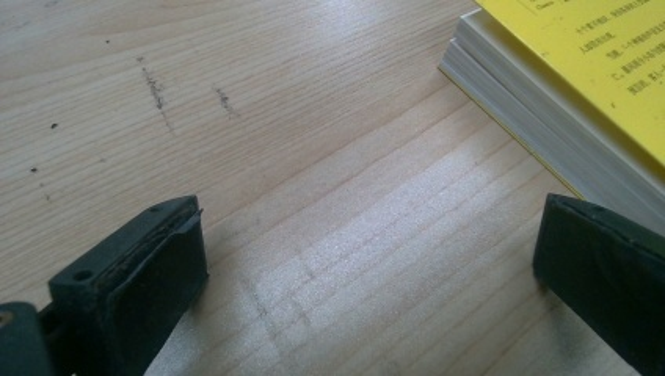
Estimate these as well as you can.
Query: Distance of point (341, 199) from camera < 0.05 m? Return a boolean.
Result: False
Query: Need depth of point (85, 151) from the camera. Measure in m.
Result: About 0.115 m
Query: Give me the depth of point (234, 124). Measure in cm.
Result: About 11.9 cm
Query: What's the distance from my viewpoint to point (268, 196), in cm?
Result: About 10.7 cm
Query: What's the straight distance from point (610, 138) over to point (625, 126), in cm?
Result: About 0.6 cm
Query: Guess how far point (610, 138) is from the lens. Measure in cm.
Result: About 9.1 cm
